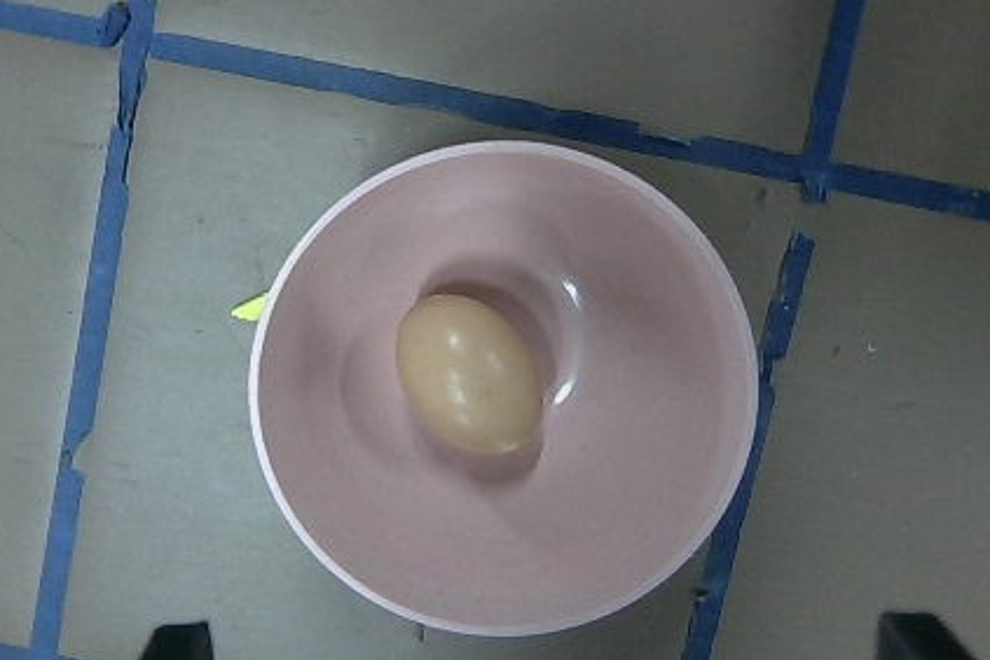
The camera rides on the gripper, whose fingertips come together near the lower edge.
lateral gap from the jaws to the pink bowl at (548, 537): 1.9 centimeters right
sideways alignment to the brown egg at (471, 377): 0.7 centimeters left
